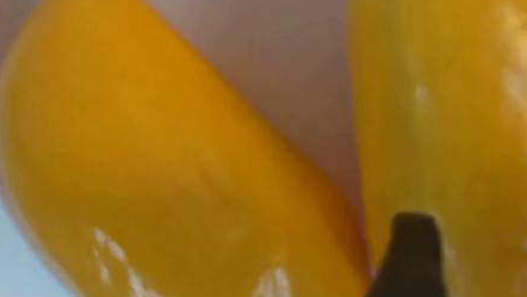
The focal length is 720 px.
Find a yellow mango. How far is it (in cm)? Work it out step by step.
Position in the image: (206, 243)
Endpoints: (75, 289), (251, 108)
Apparent size = sqrt((251 - 75)**2 + (289 - 108)**2) = 252 px
Physical size ~ 5.9 cm
Depth = focal length * physical size / apparent size = 720 * 5.9 / 252 = 16.9 cm
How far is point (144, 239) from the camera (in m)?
0.163
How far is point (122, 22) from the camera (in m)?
0.166
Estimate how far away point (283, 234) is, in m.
0.167
